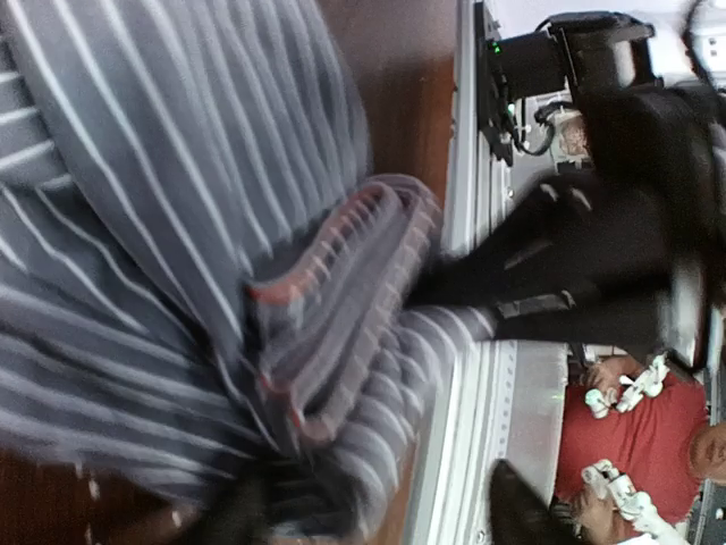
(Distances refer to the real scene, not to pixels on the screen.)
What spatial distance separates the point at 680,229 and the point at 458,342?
7.2 cm

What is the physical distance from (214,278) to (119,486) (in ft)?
0.175

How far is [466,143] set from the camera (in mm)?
258

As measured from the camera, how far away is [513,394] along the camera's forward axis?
302 mm

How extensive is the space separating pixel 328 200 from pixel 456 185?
159 mm

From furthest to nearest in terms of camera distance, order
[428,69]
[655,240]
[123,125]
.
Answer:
[428,69], [655,240], [123,125]

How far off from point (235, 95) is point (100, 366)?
0.240ft

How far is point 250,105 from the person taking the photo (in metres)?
0.093

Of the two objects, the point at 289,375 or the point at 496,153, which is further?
the point at 496,153

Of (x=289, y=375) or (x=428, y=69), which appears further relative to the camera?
(x=428, y=69)

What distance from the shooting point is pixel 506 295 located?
100mm

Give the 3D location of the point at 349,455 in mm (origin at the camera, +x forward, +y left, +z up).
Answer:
(74, 5, -36)

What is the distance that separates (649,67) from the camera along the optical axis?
0.225 m

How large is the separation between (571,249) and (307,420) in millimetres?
76

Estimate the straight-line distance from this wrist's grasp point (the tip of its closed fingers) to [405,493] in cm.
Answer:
8.1

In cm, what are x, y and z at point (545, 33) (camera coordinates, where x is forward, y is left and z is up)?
(27.1, -15.5, 22.5)

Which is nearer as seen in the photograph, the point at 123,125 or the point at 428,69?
the point at 123,125

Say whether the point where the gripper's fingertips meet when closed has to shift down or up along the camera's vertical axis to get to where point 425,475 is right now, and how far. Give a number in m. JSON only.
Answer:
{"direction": "down", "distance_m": 0.054}

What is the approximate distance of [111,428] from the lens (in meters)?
0.061

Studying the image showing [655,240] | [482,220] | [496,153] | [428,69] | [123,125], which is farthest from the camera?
[496,153]

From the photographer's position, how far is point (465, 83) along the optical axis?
275 millimetres

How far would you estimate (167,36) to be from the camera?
0.218ft

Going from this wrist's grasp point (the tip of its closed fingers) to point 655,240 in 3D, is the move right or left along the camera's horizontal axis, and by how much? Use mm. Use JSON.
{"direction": "right", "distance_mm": 75}

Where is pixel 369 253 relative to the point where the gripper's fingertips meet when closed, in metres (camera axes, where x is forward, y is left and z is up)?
(0.005, 0.002, 0.060)

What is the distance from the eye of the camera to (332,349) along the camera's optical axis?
0.271ft

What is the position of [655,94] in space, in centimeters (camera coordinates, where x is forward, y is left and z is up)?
(7.5, -7.6, 5.1)

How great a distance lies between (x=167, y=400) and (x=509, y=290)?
3.50 inches
